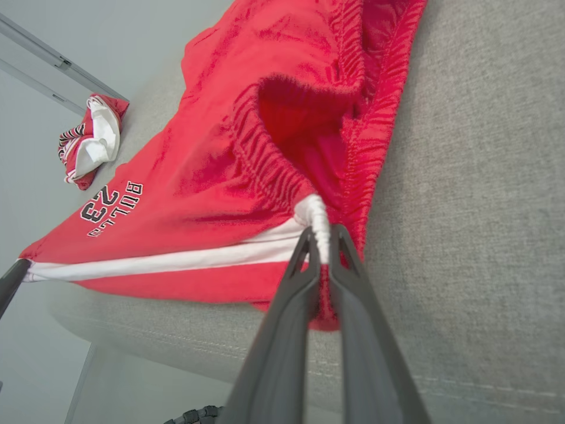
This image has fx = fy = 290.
Camera-to-pixel (529, 290) range?
Around 0.088 metres.
How far does the camera sit from pixel (397, 382)?
Roughly 0.052 metres from the viewpoint.
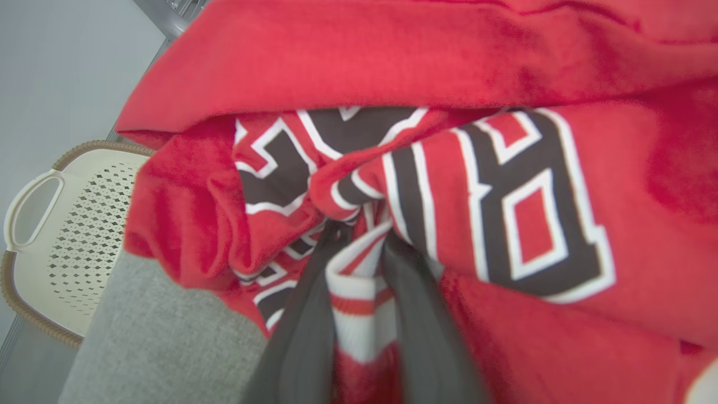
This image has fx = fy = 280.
Camera-to-basket located at (67, 236) range?
Around 0.385 metres.
How far does the camera sit from pixel (109, 35)?
Roughly 0.414 metres from the viewpoint.
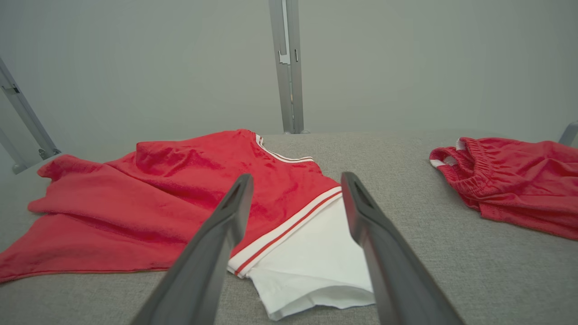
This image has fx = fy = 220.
Camera-to-sleeve located at (312, 257) range?
Around 0.210 metres.
How far does the camera sit from the garment located at (148, 203)?
Roughly 0.258 metres from the viewpoint.
